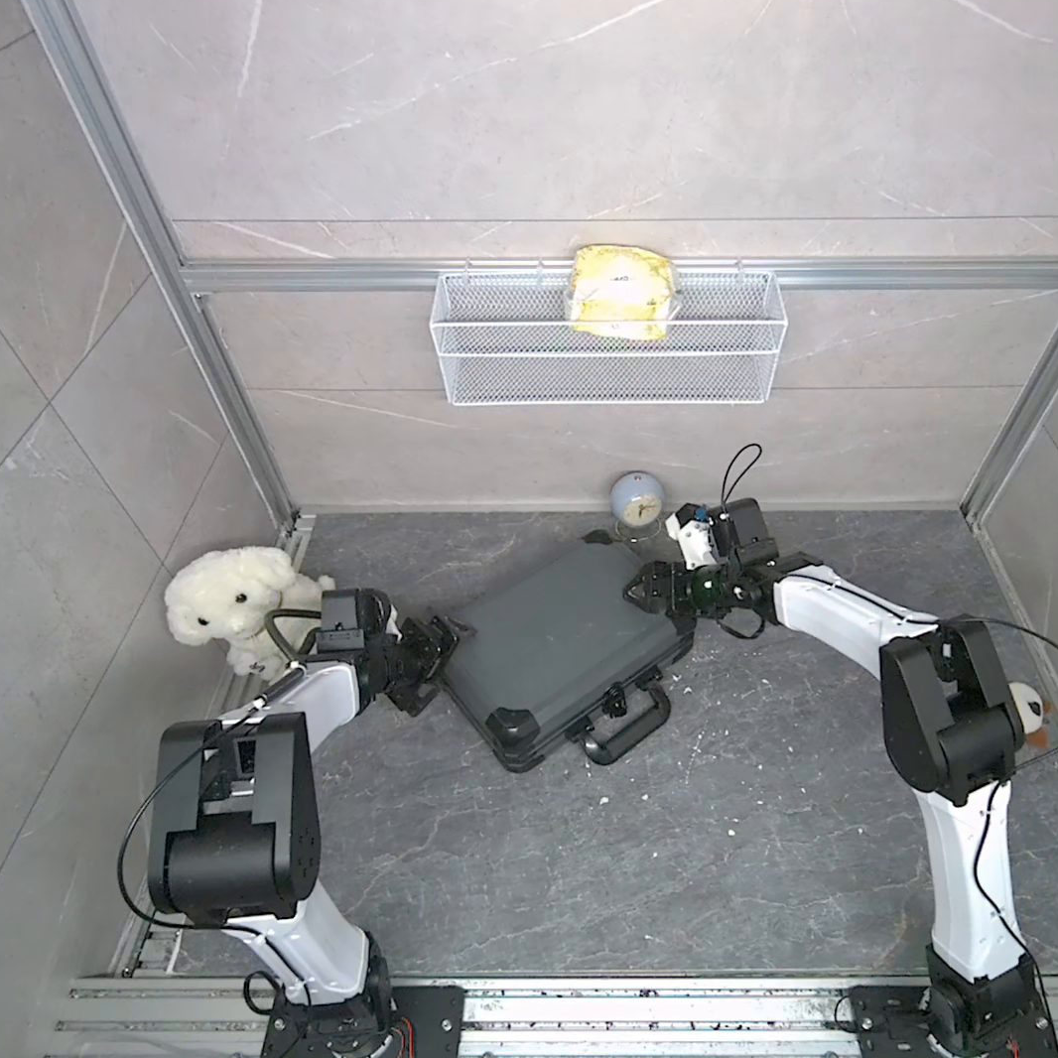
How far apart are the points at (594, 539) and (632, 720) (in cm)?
26.6
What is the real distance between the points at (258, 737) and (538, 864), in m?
0.447
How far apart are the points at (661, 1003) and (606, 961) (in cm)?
7.1
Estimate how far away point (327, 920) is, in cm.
58.5
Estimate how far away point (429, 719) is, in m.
0.986
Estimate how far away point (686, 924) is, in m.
0.821
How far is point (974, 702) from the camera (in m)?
0.600
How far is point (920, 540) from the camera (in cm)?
120.1
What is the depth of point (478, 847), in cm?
87.8
